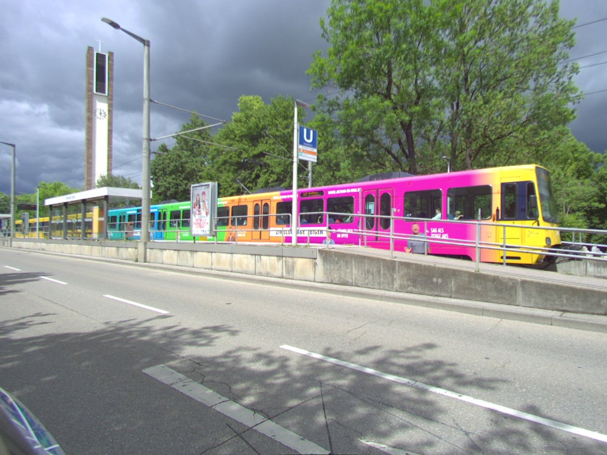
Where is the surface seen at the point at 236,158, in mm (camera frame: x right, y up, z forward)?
(-5252, 5279, 29946)

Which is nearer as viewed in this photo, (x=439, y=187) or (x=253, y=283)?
(x=253, y=283)

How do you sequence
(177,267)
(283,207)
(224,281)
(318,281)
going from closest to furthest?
(318,281), (224,281), (177,267), (283,207)

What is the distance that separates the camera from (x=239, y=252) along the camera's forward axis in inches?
466

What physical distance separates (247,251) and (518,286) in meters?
7.53

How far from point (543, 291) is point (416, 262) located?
7.70 feet

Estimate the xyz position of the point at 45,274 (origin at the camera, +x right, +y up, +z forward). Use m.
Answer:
(-9.06, -1.62, 13.77)

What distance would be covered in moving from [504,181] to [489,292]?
6305 mm

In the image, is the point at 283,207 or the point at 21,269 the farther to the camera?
the point at 283,207

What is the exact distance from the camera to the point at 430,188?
43.9ft

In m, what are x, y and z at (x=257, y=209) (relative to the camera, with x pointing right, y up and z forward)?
(-2.50, 0.94, 20.56)

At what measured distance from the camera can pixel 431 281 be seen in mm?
7439

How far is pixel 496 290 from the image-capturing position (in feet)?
21.6

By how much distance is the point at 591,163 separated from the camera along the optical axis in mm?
58458

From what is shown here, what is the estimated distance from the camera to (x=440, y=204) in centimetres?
1280

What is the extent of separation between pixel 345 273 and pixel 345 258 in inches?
14.1

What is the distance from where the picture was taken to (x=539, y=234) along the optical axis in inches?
432

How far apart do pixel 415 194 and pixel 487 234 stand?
462 cm

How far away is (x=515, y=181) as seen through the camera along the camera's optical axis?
11463mm

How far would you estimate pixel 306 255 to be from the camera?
9831 millimetres

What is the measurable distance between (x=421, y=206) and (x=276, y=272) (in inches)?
318

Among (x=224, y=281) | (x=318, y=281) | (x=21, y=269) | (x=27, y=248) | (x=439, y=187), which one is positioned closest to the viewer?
(x=318, y=281)

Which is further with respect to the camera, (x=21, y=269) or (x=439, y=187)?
(x=21, y=269)
